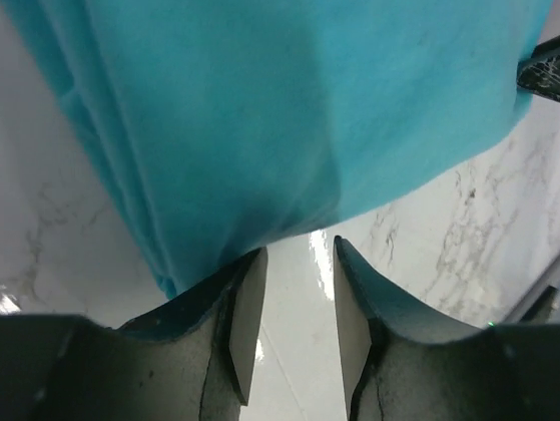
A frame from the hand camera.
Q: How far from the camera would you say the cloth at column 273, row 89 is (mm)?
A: 117 mm.
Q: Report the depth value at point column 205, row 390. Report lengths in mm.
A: 68 mm.
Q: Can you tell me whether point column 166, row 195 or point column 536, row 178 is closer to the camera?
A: Point column 166, row 195.
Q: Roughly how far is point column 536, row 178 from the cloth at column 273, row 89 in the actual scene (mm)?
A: 294 mm.
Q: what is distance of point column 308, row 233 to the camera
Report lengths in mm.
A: 162 mm.
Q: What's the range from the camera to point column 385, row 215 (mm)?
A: 197 mm.
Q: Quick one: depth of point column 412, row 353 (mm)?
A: 44 mm.
